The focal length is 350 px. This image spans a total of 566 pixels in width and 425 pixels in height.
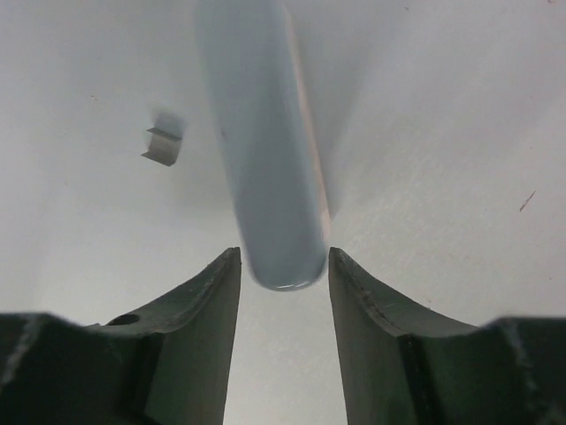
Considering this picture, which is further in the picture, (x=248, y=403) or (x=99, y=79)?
(x=248, y=403)

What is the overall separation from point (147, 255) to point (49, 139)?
73 millimetres

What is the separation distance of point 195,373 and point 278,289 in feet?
0.34

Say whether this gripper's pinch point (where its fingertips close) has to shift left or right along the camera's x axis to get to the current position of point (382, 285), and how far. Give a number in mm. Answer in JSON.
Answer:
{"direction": "right", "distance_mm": 28}

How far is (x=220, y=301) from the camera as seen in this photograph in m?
0.10

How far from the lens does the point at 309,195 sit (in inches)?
6.26

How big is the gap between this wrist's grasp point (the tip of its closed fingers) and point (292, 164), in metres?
0.04

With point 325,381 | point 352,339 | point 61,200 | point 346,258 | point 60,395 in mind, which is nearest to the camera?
point 60,395

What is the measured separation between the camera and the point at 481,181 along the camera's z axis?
15.4 centimetres

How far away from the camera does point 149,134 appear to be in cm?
16.0

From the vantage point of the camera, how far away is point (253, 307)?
19.1 cm

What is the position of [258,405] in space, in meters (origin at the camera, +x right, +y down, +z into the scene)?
(-0.018, 0.121, 0.219)

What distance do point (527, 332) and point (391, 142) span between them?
128 millimetres

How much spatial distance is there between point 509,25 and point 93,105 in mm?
178

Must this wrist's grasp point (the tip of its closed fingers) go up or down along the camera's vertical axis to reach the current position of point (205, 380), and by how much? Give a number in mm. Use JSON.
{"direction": "down", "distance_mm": 25}

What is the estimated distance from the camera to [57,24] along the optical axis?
0.15m

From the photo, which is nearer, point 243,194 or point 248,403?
point 243,194

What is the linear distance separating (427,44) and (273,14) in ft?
0.20

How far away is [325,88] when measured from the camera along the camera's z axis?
14.6 cm

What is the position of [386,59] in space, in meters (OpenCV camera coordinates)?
(0.040, -0.063, 0.140)

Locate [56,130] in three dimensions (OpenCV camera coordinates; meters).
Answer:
(-0.111, -0.040, 0.164)

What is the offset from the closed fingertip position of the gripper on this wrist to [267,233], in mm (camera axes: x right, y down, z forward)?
(-8, -8, 20)

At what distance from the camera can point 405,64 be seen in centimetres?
14.0

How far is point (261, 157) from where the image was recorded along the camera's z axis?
15.6 centimetres

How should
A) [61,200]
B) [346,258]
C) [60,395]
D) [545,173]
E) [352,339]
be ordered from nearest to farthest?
[60,395] → [352,339] → [346,258] → [545,173] → [61,200]

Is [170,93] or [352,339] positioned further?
[170,93]

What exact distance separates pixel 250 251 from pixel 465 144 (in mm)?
110
